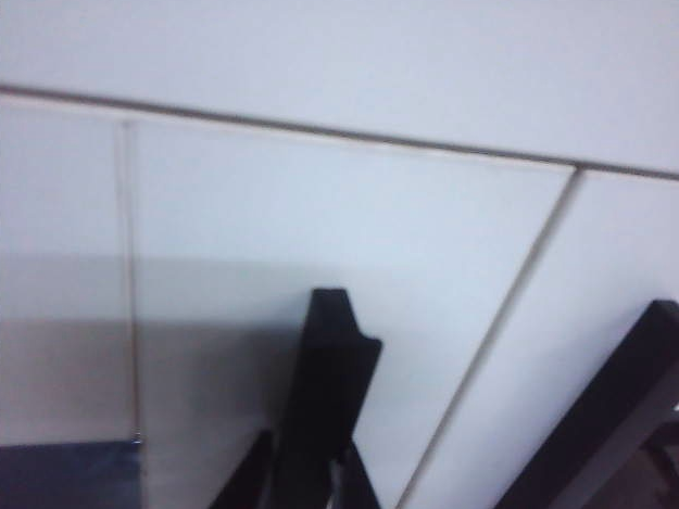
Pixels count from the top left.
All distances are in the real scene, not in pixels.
Q: Tell me how far it is between point (201, 112) and point (21, 55).
A: The distance from point (201, 112) to point (21, 55) is 21 mm.
Q: distance camera point (55, 468)
A: The image puts point (55, 468) at a depth of 103 mm.
Q: Depth difference? point (67, 394) vs. point (201, 112).
A: Measured from the camera, point (67, 394) sits behind point (201, 112) by 25 mm.
Q: Check which of point (465, 390) and point (53, 229) is farther from the camera.
A: Of point (465, 390) and point (53, 229), the one with the larger depth is point (465, 390).
Q: Please compute the straight-line distance between point (478, 177) and point (55, 468).
A: The 3D distance between point (478, 177) and point (55, 468) comes to 101 mm.
Q: Between point (478, 177) and point (21, 55), what's closest to the camera?
A: Point (478, 177) and point (21, 55) differ in depth, and the closer of them is point (21, 55).
Q: Work out how far point (67, 394) is from point (465, 390).
A: A straight line from point (67, 394) to point (465, 390) would be 81 mm long.
